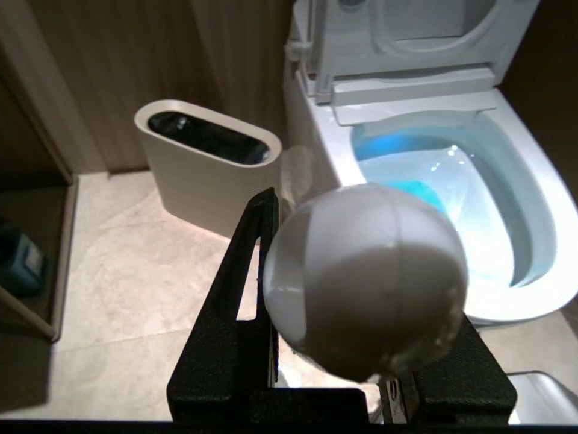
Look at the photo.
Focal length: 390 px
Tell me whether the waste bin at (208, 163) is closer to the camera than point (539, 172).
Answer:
no
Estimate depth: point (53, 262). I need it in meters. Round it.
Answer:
around 0.93 meters
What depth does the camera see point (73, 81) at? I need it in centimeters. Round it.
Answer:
around 86 centimeters
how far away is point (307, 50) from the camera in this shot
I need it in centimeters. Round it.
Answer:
around 68 centimeters
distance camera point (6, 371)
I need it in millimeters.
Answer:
around 802 millimeters
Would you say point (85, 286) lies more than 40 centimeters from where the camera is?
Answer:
yes
